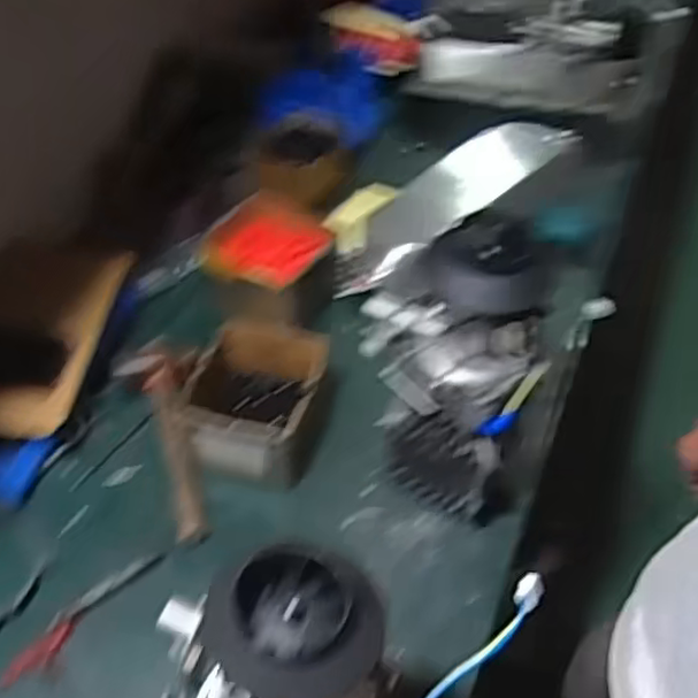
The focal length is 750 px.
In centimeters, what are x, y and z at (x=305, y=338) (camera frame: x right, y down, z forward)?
(-5.3, -0.9, 87.6)

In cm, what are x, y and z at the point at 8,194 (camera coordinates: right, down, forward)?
(-57.4, -25.4, 126.3)

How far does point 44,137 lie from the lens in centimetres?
117.8

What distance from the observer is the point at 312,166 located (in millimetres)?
1229

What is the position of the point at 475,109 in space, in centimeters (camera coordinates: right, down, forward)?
(20.1, -38.4, 132.7)

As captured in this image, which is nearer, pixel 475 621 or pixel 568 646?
pixel 475 621

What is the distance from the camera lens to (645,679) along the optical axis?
360 mm

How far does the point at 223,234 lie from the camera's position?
103.3 centimetres

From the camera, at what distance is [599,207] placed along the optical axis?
1.166 meters

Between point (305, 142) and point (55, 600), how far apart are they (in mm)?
791

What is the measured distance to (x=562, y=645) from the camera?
1.604 metres

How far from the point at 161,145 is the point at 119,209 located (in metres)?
0.150

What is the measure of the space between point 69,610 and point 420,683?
0.366m

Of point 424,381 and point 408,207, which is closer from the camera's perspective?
point 424,381

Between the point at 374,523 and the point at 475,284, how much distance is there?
0.331 metres

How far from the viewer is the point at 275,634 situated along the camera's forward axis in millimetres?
407

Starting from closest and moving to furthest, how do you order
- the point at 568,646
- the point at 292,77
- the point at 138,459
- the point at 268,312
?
the point at 138,459 < the point at 268,312 < the point at 292,77 < the point at 568,646

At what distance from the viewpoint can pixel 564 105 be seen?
1.344 m

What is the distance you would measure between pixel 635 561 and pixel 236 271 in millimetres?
1205

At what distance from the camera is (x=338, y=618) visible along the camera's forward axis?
41.6 centimetres

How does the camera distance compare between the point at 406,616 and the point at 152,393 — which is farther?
the point at 152,393

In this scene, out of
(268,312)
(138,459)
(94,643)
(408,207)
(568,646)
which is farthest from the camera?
(568,646)

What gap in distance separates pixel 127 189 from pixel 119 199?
2.6cm
